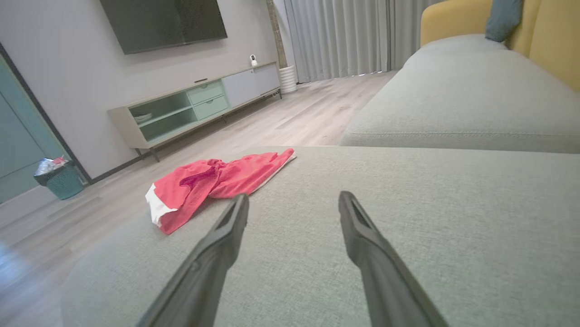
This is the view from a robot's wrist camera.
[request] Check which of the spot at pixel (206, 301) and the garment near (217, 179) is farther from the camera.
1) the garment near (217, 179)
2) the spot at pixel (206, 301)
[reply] 1)
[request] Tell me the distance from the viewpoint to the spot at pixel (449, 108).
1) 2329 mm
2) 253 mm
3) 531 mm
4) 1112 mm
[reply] 3)
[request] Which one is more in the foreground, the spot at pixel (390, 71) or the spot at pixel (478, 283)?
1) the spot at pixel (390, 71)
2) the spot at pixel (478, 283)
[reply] 2)
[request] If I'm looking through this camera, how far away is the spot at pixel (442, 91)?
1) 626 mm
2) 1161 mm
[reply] 1)
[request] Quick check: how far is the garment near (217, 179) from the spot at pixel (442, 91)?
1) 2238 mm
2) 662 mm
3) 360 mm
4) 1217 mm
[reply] 2)
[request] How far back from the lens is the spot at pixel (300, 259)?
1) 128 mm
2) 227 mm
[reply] 2)
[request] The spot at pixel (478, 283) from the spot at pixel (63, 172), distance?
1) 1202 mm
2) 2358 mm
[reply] 2)
